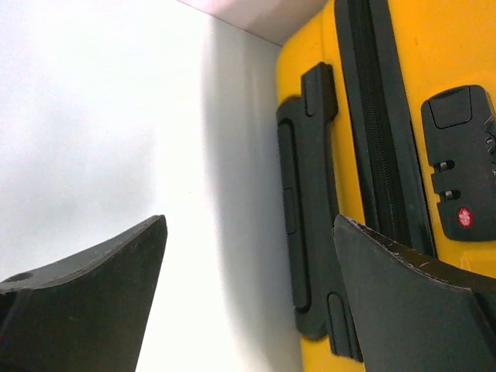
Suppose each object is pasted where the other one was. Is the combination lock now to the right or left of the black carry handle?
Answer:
left
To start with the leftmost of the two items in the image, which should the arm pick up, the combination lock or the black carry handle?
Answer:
the black carry handle
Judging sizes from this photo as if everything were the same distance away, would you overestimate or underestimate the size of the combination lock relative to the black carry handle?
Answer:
overestimate
